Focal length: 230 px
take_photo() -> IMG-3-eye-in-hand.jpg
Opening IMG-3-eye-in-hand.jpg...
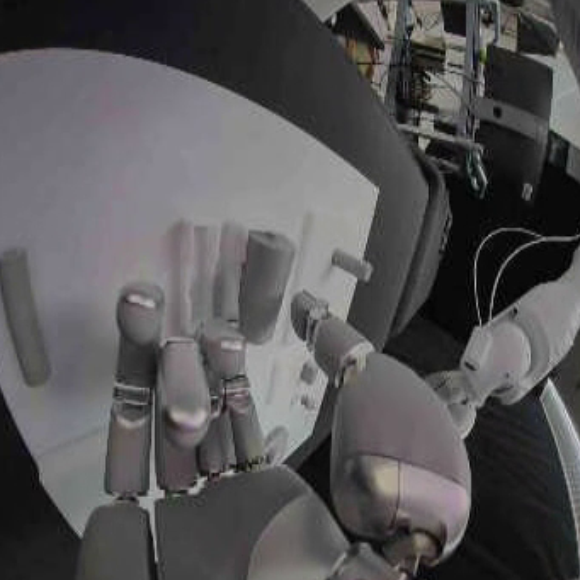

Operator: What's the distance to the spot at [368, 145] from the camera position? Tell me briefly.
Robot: 0.272 m from the camera.
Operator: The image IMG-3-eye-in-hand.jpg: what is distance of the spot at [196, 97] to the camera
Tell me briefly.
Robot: About 0.108 m from the camera.
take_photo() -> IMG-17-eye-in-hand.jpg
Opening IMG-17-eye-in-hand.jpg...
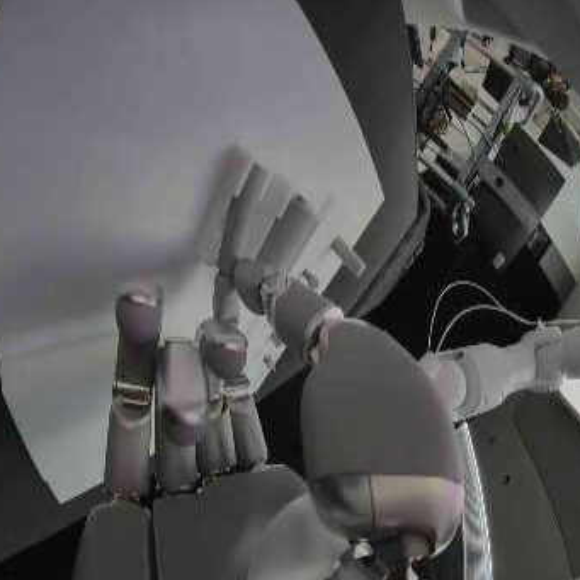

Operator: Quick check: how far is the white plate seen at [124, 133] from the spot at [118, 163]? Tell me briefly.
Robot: Just about 0.011 m.
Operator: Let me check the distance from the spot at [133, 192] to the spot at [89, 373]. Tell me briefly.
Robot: I'd say 0.107 m.
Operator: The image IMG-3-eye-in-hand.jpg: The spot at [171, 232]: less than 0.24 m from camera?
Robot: yes
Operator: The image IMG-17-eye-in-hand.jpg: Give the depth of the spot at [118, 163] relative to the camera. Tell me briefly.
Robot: Roughly 0.074 m from the viewpoint.
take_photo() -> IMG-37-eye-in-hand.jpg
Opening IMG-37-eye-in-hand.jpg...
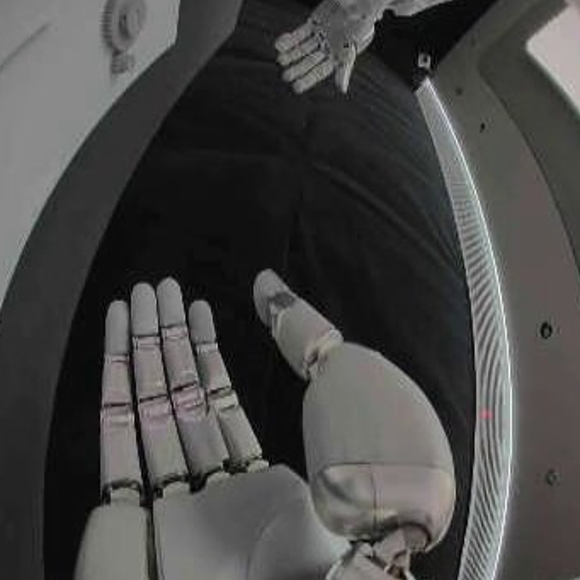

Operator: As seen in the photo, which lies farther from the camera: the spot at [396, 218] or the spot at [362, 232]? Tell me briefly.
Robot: Probably the spot at [396, 218].
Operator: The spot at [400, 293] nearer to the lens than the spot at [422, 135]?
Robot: yes
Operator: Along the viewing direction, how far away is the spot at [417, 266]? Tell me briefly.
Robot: The depth is 1.127 m.
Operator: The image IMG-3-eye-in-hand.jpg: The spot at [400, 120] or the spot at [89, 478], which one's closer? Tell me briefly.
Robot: Pretty sure it's the spot at [89, 478].
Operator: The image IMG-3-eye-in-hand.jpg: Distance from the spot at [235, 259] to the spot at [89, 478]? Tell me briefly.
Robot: Close to 0.181 m.
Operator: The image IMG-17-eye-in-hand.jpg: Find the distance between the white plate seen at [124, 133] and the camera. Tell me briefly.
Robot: Close to 0.069 m.
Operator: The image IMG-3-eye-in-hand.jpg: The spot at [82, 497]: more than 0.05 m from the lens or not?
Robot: yes
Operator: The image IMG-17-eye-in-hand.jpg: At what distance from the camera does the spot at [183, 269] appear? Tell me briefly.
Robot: Close to 0.136 m.
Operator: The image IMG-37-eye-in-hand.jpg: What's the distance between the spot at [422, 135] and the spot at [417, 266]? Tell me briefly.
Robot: They're about 1.430 m apart.
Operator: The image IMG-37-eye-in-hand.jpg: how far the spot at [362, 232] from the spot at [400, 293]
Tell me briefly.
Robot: It's about 0.280 m.
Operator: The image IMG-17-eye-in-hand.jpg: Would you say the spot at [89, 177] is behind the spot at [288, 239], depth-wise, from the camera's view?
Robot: no
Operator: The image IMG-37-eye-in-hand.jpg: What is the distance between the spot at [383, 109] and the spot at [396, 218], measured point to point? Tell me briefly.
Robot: Roughly 0.943 m in a straight line.
